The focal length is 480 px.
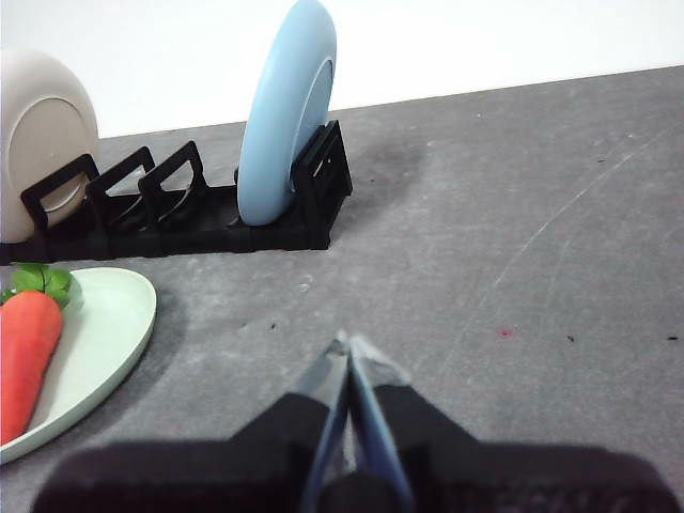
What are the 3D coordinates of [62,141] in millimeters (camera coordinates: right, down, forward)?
(-300, -118, 505)

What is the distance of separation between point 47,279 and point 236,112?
0.496 m

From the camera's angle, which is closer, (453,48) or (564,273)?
(564,273)

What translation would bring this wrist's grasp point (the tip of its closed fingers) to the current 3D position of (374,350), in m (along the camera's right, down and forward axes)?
(0.015, 0.034, 0.171)

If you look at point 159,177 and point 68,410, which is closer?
point 68,410

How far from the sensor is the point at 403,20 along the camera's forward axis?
690mm

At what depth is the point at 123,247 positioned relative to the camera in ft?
1.555

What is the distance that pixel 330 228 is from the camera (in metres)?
0.451

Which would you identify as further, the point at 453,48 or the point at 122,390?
the point at 453,48

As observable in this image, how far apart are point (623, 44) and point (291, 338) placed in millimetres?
617

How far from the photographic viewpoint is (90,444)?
11.24 inches

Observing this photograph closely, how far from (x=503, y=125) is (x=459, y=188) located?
16.4cm

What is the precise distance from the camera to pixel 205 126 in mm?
831

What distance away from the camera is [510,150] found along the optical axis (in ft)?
1.703

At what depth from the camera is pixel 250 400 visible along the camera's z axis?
0.290m

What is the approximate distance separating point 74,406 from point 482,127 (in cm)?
50.7

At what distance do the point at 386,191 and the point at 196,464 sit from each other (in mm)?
453

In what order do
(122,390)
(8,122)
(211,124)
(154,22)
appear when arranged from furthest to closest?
(211,124) > (154,22) > (8,122) > (122,390)

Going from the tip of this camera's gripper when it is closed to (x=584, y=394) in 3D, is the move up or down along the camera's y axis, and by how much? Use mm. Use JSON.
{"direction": "down", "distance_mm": 46}

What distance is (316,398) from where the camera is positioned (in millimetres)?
94

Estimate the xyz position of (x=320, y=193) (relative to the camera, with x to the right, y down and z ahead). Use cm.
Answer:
(-2.7, -5.3, 41.9)

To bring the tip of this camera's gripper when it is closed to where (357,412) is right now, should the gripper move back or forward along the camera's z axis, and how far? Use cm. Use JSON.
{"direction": "back", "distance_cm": 2.6}

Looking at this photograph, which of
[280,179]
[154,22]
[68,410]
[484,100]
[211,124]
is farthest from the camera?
[211,124]

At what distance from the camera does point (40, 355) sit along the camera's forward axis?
1.103ft

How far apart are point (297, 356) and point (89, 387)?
0.141 meters

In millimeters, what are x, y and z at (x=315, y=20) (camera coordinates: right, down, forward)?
(-26, -175, 361)

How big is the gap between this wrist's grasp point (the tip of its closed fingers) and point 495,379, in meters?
0.162
